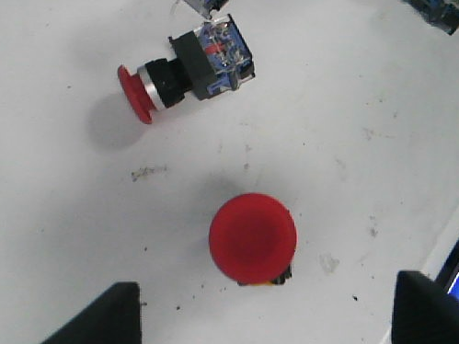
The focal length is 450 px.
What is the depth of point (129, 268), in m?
0.288
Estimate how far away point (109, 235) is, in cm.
29.1
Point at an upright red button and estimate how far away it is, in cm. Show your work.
Position in the image: (253, 239)
Edge pixels: (253, 193), (253, 284)
Size in pixels = 284 - 193 = 91 px
Actual size: about 3.8 cm
Distance = focal length * actual size / size in pixels = 450 * 3.8 / 91 = 18.8 cm
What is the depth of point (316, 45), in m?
0.313
